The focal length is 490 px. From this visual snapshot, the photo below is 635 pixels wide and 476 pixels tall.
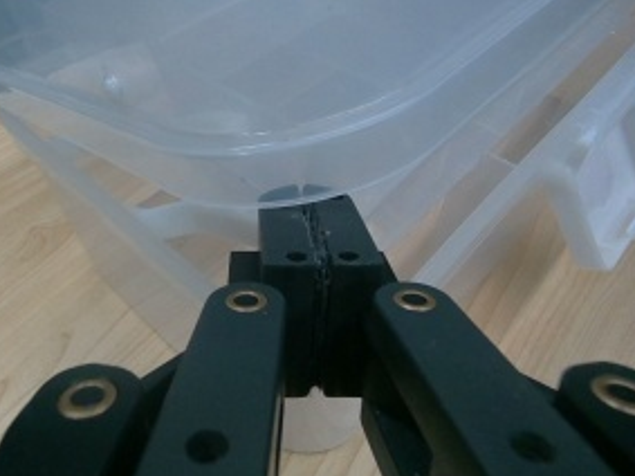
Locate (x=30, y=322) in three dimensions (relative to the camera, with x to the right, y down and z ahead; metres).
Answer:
(-0.144, 0.042, 0.229)

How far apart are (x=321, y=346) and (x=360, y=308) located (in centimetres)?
1.1

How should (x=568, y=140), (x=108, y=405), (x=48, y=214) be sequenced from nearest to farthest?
(x=108, y=405) < (x=568, y=140) < (x=48, y=214)

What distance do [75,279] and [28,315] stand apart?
1.13 inches

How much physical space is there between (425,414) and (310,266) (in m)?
0.032

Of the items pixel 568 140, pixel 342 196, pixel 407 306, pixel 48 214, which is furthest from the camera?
pixel 48 214

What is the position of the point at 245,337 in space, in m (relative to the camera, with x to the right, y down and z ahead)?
(-0.010, 0.014, 0.070)

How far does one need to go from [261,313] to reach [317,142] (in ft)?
0.162

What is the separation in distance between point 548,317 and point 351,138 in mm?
176

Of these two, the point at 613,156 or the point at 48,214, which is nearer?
the point at 613,156

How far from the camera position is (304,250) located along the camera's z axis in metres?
0.091

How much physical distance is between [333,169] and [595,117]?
11.7 cm

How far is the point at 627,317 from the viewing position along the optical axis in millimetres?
246

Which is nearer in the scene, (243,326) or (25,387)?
(243,326)

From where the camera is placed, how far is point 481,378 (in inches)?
2.54

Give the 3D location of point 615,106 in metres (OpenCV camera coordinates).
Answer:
(0.106, -0.047, 0.185)

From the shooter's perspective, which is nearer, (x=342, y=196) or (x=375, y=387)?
(x=375, y=387)

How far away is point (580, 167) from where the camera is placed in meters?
0.181

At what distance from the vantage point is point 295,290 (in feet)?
0.285

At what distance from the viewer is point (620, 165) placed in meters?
0.212

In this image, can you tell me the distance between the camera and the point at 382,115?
11.5 cm

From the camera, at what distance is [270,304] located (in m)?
0.078

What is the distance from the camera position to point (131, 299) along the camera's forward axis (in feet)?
0.763
